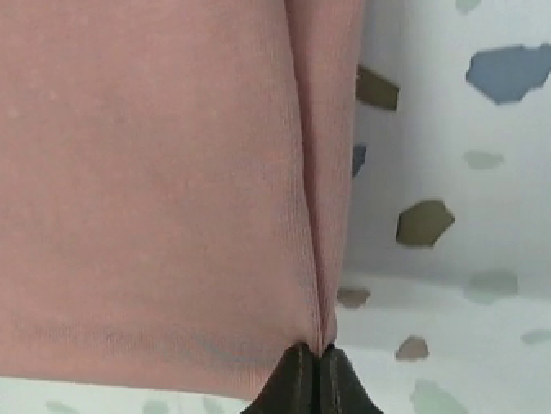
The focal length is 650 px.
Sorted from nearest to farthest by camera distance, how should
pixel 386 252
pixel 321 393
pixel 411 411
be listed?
pixel 321 393
pixel 386 252
pixel 411 411

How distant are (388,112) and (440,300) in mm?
54

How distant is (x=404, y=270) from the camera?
166mm

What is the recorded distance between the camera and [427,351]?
0.177 metres

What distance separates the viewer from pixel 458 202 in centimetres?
15.2

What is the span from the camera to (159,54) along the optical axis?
132 millimetres

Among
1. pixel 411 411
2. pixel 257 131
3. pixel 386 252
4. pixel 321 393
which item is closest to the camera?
pixel 321 393

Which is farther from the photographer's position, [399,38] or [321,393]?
[399,38]

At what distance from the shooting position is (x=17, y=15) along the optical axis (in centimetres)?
13.7

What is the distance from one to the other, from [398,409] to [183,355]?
7.3cm

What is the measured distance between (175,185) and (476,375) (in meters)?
0.101

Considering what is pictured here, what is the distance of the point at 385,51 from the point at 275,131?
0.101ft

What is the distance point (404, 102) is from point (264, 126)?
34mm

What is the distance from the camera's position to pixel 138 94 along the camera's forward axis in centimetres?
13.7

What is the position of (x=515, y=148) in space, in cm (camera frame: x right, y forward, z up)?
(5.3, 14.1, 1.3)

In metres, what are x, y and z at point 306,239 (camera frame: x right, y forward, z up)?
(0.007, 0.137, -0.007)

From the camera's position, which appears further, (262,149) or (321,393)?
(262,149)

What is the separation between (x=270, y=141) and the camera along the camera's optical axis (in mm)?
132

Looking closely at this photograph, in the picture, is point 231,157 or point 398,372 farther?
point 398,372

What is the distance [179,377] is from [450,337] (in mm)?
74

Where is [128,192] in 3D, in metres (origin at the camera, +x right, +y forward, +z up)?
(-0.032, 0.147, 0.003)

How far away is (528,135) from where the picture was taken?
0.139 metres

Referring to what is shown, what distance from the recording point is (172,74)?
0.133 metres
